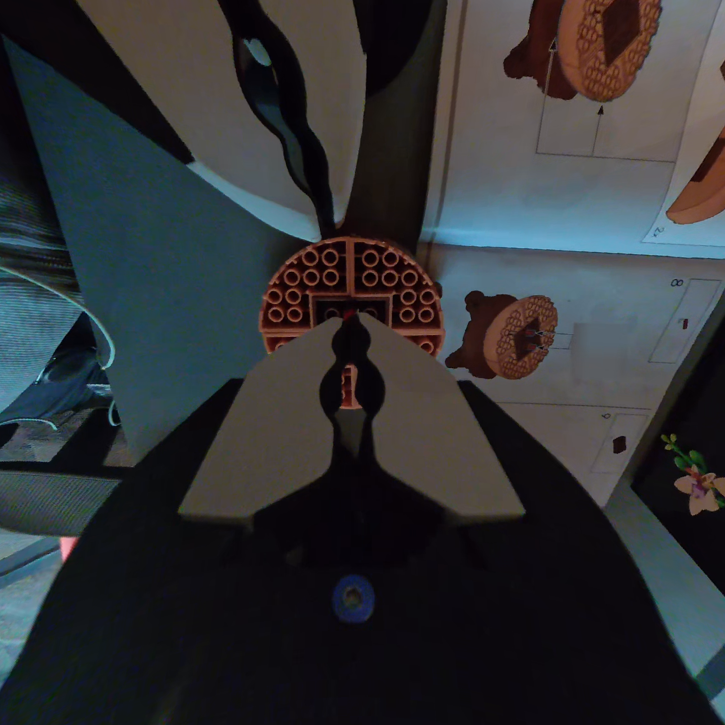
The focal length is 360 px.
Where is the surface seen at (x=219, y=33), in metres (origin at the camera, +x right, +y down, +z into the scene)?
(-0.034, -0.078, 0.083)

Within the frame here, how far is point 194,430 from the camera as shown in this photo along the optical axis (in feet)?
0.26

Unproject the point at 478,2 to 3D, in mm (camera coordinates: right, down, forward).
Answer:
(48, -150, 145)

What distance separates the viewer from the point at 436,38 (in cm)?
15.2

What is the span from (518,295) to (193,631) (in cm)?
20.9

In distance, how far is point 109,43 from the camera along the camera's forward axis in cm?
7.4

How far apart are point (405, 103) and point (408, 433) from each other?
158mm

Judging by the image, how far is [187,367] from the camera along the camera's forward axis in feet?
0.75

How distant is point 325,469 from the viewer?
7.2 centimetres

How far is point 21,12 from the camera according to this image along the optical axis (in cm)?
6.6

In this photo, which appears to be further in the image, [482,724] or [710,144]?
[710,144]

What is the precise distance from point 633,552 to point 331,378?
37.1cm

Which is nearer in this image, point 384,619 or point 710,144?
point 384,619

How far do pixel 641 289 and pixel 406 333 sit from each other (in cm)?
15.1

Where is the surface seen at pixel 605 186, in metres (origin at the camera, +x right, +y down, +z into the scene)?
(0.118, -0.086, 0.176)

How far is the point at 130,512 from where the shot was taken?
2.53 inches

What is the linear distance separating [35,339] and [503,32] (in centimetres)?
30.0

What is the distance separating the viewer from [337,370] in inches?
3.89

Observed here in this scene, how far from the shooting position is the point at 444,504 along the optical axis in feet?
0.22

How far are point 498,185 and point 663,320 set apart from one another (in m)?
0.14
